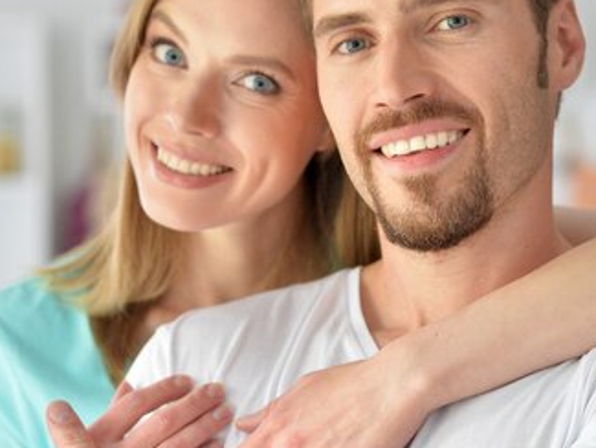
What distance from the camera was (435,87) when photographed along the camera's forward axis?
1.61 meters

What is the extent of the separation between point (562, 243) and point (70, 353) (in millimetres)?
692

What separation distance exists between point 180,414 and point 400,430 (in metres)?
0.24

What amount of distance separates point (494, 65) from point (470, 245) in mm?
200

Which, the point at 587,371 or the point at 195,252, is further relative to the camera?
the point at 195,252

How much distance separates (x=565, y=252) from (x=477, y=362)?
0.72 ft

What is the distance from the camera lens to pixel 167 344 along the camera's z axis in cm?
174

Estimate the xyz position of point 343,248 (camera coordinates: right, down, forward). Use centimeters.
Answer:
(6, 3, 209)

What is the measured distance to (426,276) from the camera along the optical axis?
1.71 m

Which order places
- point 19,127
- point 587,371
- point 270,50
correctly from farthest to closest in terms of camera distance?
point 19,127 → point 270,50 → point 587,371

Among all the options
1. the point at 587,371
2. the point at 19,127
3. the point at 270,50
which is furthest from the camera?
the point at 19,127

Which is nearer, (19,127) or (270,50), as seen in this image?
(270,50)

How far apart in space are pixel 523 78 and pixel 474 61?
7cm

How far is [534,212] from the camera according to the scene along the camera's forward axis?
1727 mm

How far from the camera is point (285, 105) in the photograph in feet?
6.44

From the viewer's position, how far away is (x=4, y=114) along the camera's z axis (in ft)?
16.8

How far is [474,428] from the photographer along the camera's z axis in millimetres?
1542

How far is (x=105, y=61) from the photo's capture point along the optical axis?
5.16 meters

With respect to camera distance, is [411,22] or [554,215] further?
[554,215]

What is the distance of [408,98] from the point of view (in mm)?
1588

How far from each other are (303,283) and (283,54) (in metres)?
0.30

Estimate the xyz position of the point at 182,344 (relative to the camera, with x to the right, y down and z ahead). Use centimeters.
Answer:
(-13, 13, 173)

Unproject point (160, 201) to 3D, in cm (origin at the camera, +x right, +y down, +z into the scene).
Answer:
(-17, -3, 197)
